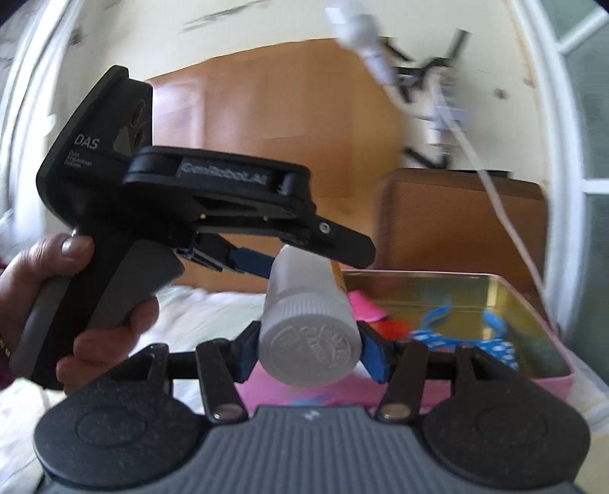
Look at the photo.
Find the depth of the tin at 530,326. [m] A rough figure will do.

That's 0.25 meters.

Report the depth difference of the surface at 446,308 with respect to the surface at 305,357. [m] A rough figure will do.

That's about 0.32 meters.

Is the surface at 412,187 or the surface at 346,322 the nearer one?

I'd say the surface at 346,322.

Please tell me the depth of the surface at 437,94 as seen from the camera. [m] A rough figure will do.

It's about 0.41 meters away.

How far from the tin at 530,326 is the surface at 437,94? [m] A rough figure will do.

That's roughly 0.41 meters.

How far away from the viewer does the surface at 176,187 sit? [m] A rough figure will do.

About 0.10 meters from the camera.

What is the distance between the camera and the surface at 323,378? [m] A rough figure will do.

Estimated at 0.12 meters.

